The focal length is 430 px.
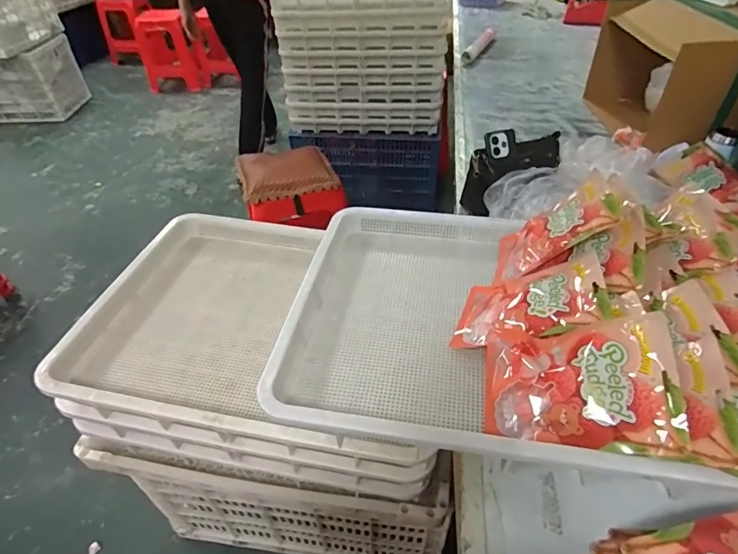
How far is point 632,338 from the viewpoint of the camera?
0.504 metres

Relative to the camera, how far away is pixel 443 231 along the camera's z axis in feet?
2.979

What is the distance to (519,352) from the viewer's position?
569mm

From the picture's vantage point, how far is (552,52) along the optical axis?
2.157 metres

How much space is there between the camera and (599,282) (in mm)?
606

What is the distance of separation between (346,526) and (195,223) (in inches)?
30.31

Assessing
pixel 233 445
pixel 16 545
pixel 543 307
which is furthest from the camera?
pixel 16 545

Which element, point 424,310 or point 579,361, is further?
point 424,310

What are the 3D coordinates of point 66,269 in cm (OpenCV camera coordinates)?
(-143.7, -2.9, 210.7)

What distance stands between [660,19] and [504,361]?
136.1 centimetres

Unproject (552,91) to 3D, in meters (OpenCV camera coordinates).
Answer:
(0.699, -0.698, 1.702)

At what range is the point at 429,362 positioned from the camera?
0.648 m

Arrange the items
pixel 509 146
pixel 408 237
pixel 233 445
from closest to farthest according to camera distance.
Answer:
pixel 233 445 < pixel 408 237 < pixel 509 146

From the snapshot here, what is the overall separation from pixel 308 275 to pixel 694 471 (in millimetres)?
577

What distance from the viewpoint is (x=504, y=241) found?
860mm

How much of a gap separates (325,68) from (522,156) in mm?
1196

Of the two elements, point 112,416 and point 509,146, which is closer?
point 112,416

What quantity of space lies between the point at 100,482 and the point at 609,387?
137.3 cm

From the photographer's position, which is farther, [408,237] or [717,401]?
[408,237]

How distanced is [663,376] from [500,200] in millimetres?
537

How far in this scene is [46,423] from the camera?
1403 mm

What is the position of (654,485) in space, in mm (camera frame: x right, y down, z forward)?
(352, 257, 508)

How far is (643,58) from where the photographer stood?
1.416 meters
